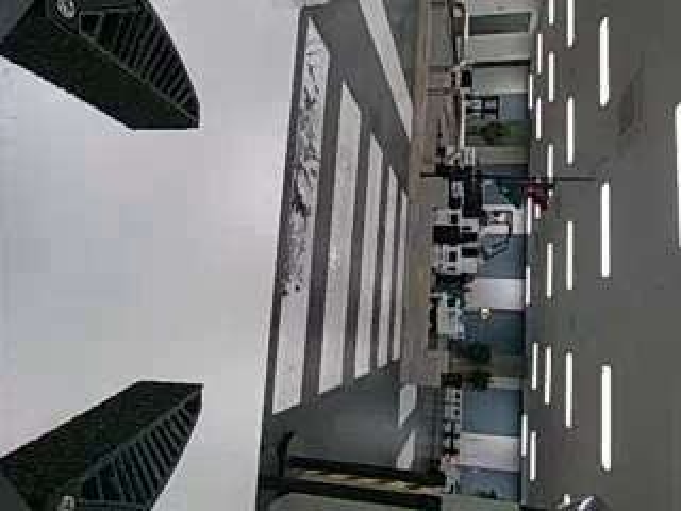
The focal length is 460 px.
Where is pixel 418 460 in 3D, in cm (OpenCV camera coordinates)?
(154.1, 404.6, 899.6)

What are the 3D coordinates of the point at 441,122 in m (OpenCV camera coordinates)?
(2.217, -2.904, 9.930)

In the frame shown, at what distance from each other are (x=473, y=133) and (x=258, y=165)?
1484.0 centimetres

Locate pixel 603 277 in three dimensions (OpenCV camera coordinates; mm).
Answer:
(3579, 305, 6026)

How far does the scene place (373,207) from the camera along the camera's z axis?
4.542 meters

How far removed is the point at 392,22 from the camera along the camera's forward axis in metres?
5.053

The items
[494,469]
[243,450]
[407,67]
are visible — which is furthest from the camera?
[494,469]

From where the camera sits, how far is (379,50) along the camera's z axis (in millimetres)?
4489

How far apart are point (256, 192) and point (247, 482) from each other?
0.355 metres

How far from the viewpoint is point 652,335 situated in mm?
4267

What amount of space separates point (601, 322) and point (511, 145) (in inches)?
364.45

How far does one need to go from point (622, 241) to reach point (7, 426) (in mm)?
6138

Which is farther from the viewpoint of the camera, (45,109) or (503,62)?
(503,62)

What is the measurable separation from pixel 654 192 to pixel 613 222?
4.419ft

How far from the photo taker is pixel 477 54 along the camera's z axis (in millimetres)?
13843

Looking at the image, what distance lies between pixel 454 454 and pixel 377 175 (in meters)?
11.447

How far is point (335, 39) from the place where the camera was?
3.200m

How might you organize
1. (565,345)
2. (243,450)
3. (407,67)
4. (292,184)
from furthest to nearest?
(565,345), (407,67), (292,184), (243,450)

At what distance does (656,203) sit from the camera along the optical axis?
14.059 ft

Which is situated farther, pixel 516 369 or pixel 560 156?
pixel 516 369

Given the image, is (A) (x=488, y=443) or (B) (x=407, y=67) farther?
(A) (x=488, y=443)

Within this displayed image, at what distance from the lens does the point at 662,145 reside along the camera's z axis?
418.8 cm

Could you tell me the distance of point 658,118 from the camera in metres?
4.330
